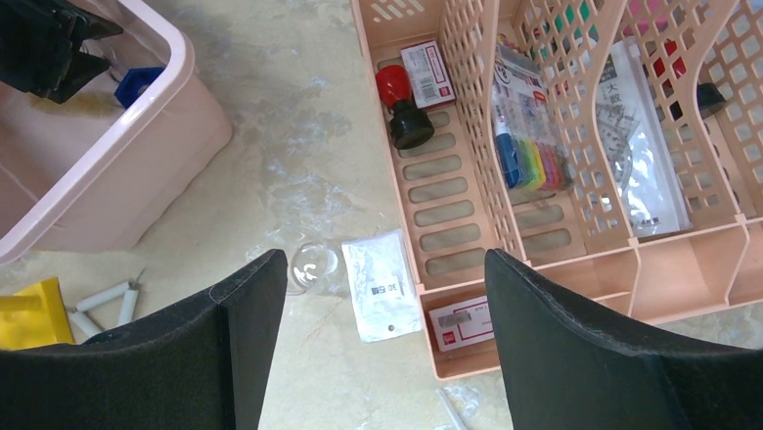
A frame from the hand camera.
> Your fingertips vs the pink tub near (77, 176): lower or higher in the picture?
In the picture, the fingertips appear lower than the pink tub near (77, 176).
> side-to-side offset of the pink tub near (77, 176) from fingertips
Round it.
Compared with the fingertips, the pink tub sits off to the side by 21 centimeters left.
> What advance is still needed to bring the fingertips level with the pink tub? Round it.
The axial distance from the jaws to the pink tub is 12 centimeters.
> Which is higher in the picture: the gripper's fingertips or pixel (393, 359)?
In the picture, the gripper's fingertips appear higher than pixel (393, 359).
